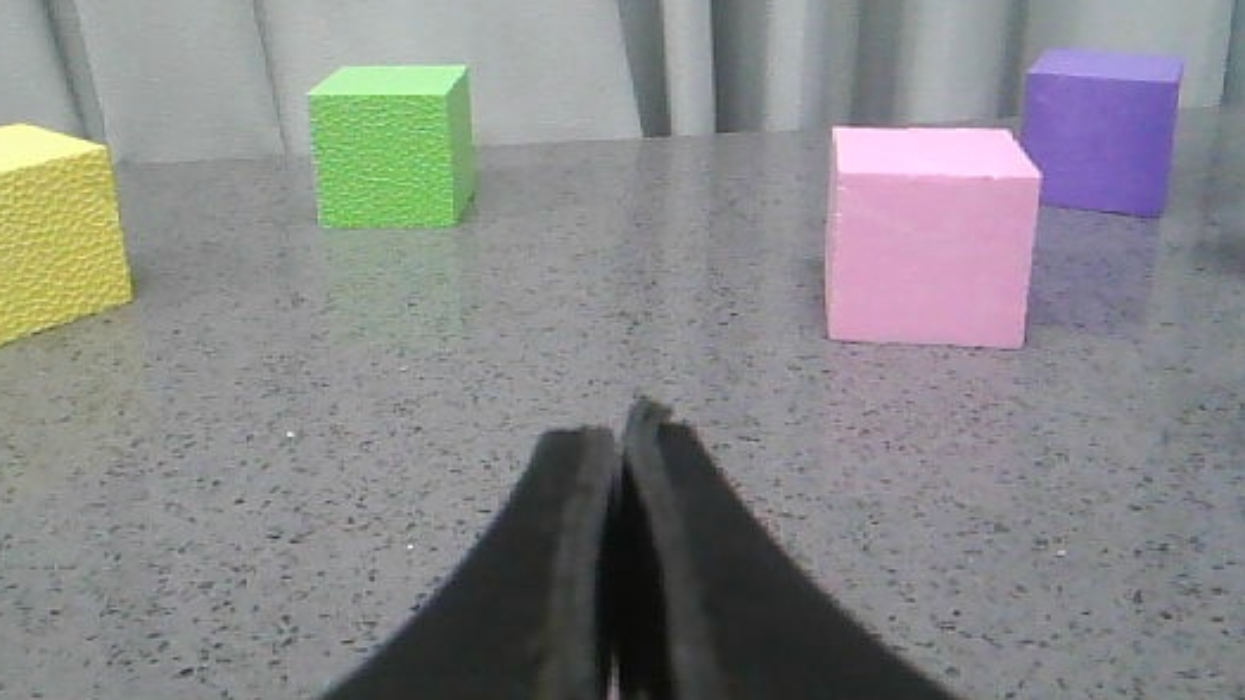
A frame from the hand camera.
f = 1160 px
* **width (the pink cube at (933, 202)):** 0.063 m
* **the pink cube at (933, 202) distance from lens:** 0.371 m
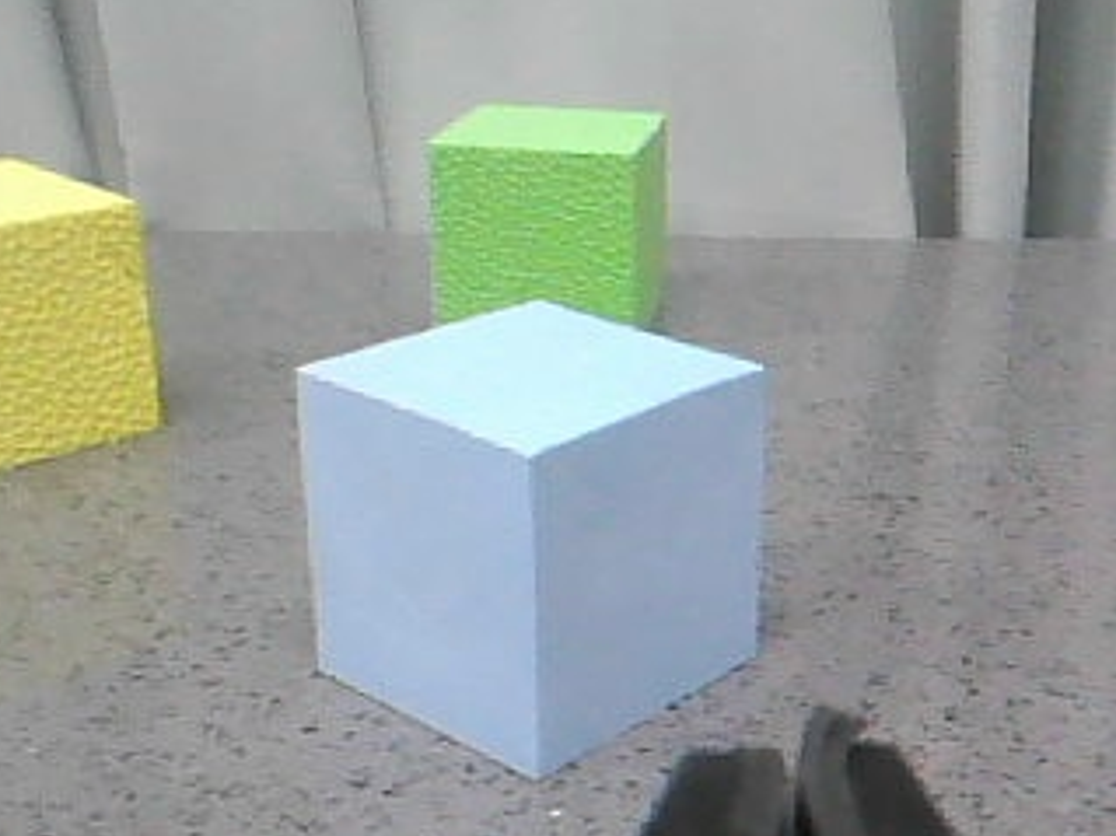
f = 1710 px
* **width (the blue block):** 0.081 m
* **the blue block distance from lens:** 0.272 m
